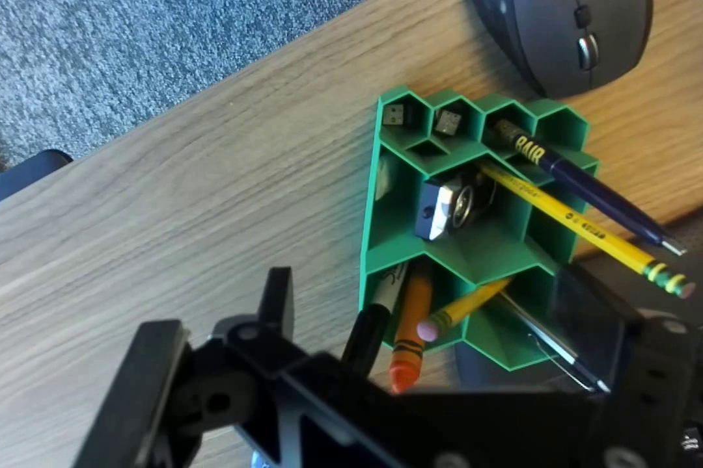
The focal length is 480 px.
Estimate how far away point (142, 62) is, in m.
1.013
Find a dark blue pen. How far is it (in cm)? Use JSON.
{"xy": [594, 192], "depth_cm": 19.6}
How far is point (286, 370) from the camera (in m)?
0.094
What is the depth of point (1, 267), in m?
0.345
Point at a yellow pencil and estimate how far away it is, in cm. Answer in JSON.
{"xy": [634, 259], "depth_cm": 17.5}
